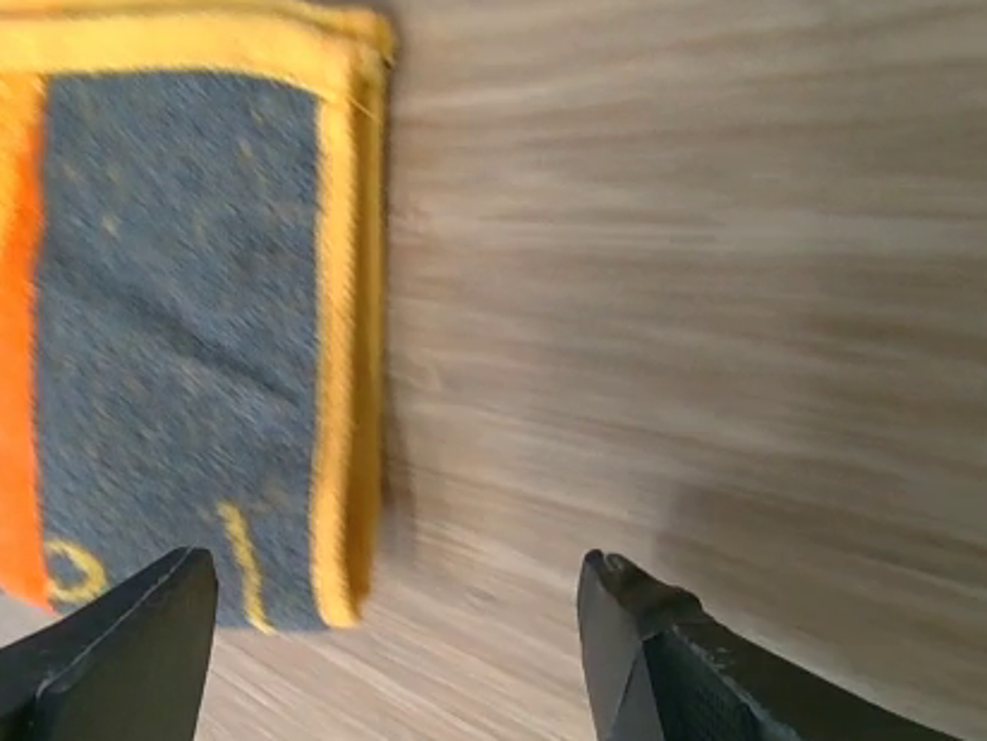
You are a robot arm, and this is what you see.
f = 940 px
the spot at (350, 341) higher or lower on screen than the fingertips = Higher.
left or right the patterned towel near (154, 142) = Left.
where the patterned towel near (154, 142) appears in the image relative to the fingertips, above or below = Above.
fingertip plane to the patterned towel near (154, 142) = 7.2cm.
